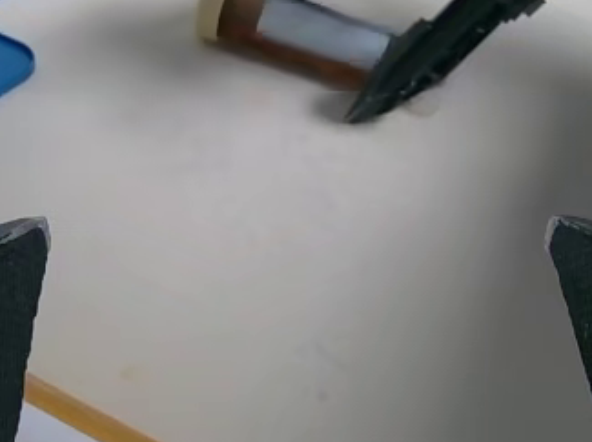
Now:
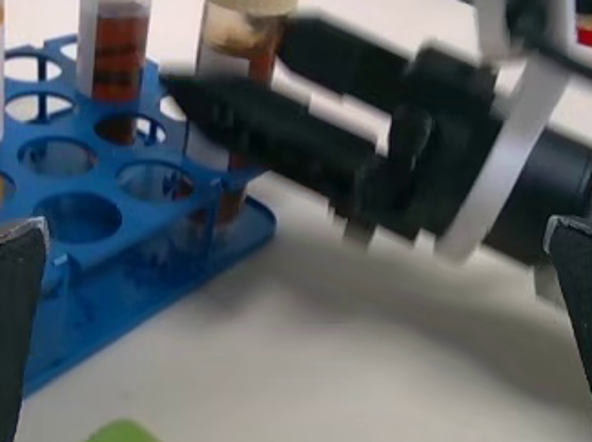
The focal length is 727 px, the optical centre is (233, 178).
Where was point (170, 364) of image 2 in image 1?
out of view
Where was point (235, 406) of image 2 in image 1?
out of view
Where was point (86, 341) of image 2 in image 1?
out of view
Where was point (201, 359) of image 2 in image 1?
out of view
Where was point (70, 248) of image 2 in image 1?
out of view
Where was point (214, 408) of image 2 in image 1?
out of view
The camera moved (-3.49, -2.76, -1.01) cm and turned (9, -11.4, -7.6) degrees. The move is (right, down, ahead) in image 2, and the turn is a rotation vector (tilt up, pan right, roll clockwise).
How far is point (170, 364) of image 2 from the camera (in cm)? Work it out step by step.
In image 1: out of view, so can't triangulate
Depth by eye ≈ 24.2 cm
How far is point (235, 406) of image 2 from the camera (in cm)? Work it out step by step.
In image 1: out of view, so can't triangulate
Depth by eye ≈ 23.0 cm
